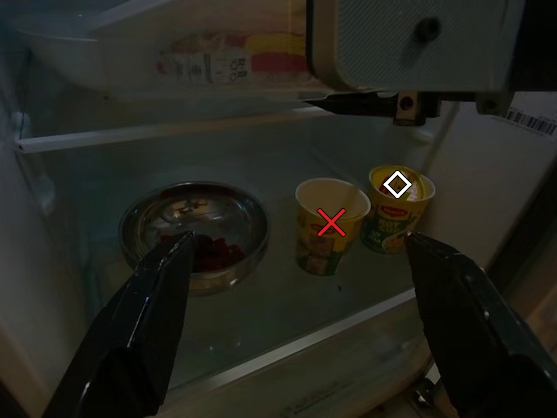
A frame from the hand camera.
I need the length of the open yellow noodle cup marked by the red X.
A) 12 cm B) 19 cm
A
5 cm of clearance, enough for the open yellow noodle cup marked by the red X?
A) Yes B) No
B
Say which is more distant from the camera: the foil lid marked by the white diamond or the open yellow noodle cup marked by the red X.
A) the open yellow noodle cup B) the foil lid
B
